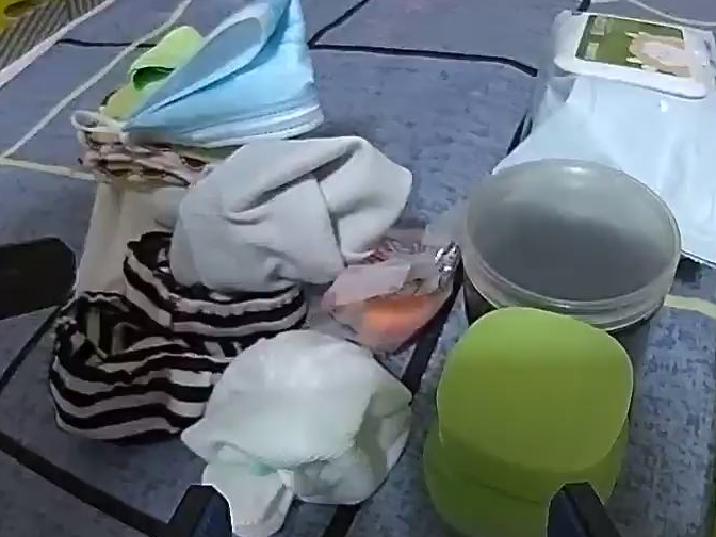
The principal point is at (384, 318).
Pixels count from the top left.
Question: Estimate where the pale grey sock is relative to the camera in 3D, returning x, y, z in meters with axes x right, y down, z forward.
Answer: -0.032, -0.033, 0.203

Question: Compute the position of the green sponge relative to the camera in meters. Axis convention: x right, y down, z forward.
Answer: 0.035, 0.026, 0.151

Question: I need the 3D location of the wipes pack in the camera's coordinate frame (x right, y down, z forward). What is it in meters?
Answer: 0.100, -0.107, 0.236

